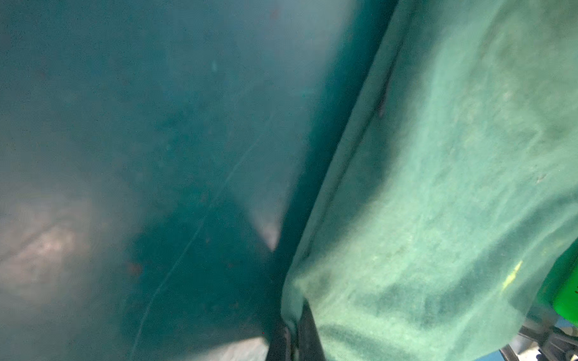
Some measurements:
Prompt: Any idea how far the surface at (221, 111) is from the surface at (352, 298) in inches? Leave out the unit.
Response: 3.5

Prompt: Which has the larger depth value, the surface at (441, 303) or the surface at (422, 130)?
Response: surface at (441, 303)

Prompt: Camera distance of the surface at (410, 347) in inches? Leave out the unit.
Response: 4.6

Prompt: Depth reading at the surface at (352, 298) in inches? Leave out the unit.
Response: 3.7

